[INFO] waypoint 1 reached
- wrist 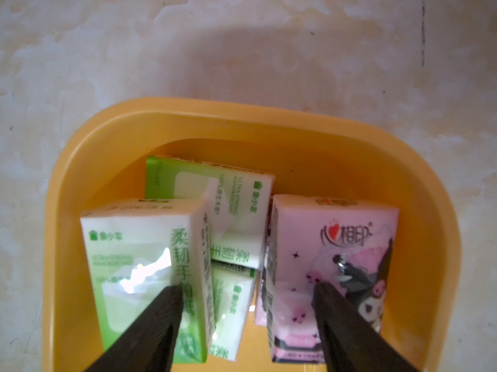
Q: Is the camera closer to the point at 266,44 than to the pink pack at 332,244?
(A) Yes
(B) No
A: B
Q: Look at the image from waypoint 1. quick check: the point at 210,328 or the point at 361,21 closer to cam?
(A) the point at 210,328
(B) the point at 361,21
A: A
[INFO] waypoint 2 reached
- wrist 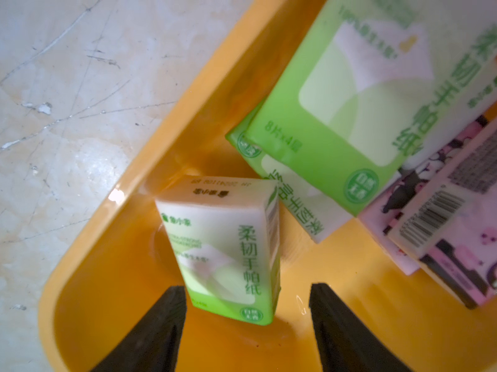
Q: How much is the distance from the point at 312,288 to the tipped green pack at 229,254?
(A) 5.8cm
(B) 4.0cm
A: B
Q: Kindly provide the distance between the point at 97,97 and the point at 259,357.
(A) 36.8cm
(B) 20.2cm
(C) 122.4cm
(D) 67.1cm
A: B
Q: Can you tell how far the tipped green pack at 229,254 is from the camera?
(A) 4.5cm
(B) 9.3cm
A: B
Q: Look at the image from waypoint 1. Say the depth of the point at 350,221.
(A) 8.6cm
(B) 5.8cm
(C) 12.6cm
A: A
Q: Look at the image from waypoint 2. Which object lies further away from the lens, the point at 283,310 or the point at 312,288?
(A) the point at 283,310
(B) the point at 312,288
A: A
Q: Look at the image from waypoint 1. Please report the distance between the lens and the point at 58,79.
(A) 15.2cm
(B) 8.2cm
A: A
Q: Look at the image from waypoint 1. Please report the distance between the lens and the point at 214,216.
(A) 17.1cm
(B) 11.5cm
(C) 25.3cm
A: B
